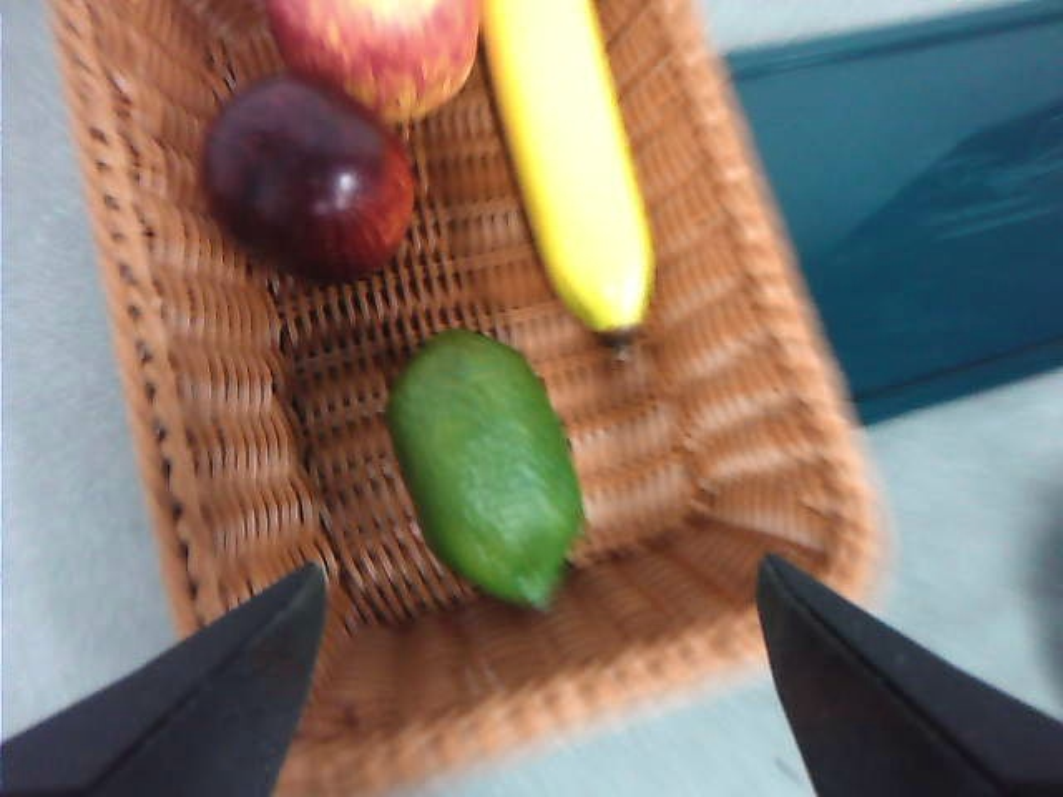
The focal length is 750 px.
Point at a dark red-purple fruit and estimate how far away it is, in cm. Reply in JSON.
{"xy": [308, 175], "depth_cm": 21.9}
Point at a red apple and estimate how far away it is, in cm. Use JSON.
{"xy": [374, 40], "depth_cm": 23.1}
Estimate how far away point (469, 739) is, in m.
0.199
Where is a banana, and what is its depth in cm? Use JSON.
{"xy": [565, 166], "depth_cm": 25.2}
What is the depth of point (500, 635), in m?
0.234
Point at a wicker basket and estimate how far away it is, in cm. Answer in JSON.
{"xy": [168, 417], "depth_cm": 20.6}
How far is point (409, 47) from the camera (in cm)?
23.6
